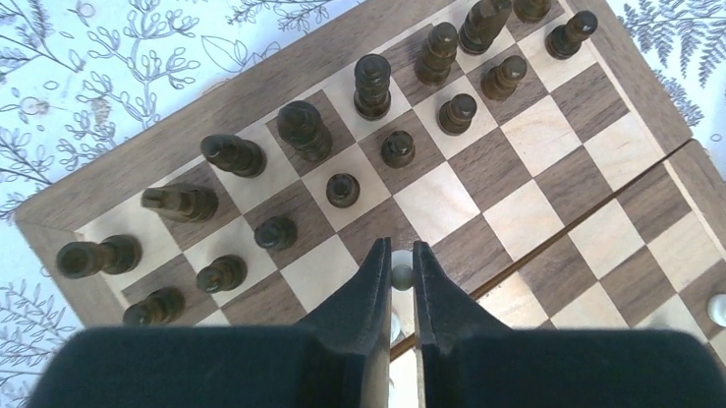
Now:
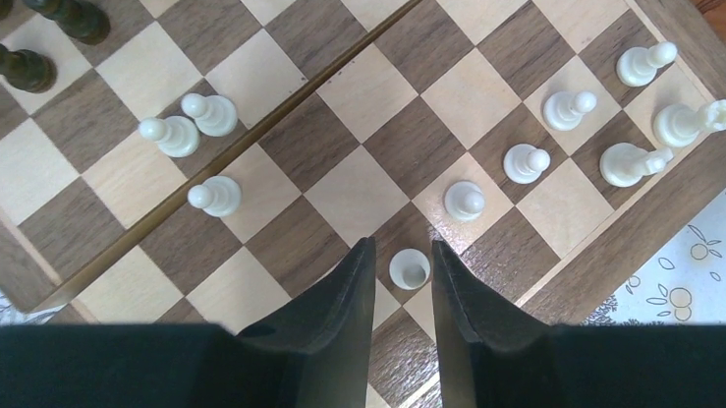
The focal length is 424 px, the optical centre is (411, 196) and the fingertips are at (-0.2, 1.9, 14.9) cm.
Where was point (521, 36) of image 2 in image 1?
[634, 275]
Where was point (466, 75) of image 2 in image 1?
[588, 304]
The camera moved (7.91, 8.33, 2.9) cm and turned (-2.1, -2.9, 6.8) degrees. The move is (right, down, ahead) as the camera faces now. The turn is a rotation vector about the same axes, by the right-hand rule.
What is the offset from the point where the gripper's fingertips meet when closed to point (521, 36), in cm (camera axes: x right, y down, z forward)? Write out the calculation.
Same point in image 1: (634, 275)
Lens distortion: small
Corrected for the turn = (634, 275) rotated by (2.1, 2.9, -6.8) degrees = (668, 232)
Shift in y = 232 - 36 = 196 px
Pixels from centre = 232 - 196 = 36 px
Depth = (focal length * move down - pixels from centre * move ahead) / shift = (424 * 8.33 - 36 * 2.9) / 196 = (3531.92 - 104.4) / 196 = 3427.52 / 196 = 17.5 cm
Right of the camera = (x - centre x) * depth / focal length = (521 - 411) * 17.5 / 424 = 4.5 cm
Down from the camera = (y - centre y) * depth / focal length = (36 - 196) * 17.5 / 424 = -6.6 cm
From the fingertips = (right, down, depth) - fingertips = (4.5, -6.6, 17.5) - (-0.2, 1.9, 14.9) = (4.7, -8.5, 2.6) cm
Between the fingers? no
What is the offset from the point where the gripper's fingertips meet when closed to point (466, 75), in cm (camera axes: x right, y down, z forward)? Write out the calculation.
Same point in image 1: (588, 304)
Lens distortion: small
Corrected for the turn = (588, 304) rotated by (2.1, 2.9, -6.8) degrees = (623, 267)
Shift in y = 267 - 75 = 192 px
Pixels from centre = 267 - 196 = 71 px
Depth = (focal length * move down - pixels from centre * move ahead) / shift = (424 * 8.33 - 71 * 2.9) / 192 = (3531.92 - 205.9) / 192 = 3326.02 / 192 = 17.3 cm
Right of the camera = (x - centre x) * depth / focal length = (466 - 411) * 17.3 / 424 = 2.2 cm
Down from the camera = (y - centre y) * depth / focal length = (75 - 196) * 17.3 / 424 = -4.9 cm
From the fingertips = (right, down, depth) - fingertips = (2.2, -4.9, 17.3) - (-0.2, 1.9, 14.9) = (2.4, -6.8, 2.4) cm
Between the fingers? no
